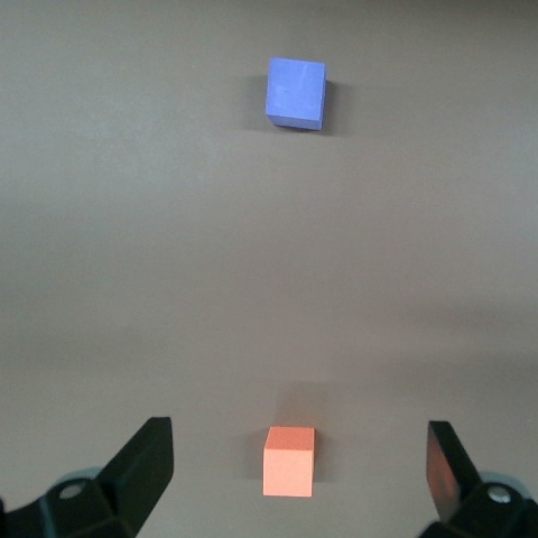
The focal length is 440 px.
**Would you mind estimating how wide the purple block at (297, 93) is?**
I'd estimate 2.5 in.

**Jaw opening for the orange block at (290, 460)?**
2.5 in wide.

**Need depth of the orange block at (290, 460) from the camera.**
21.0 in.

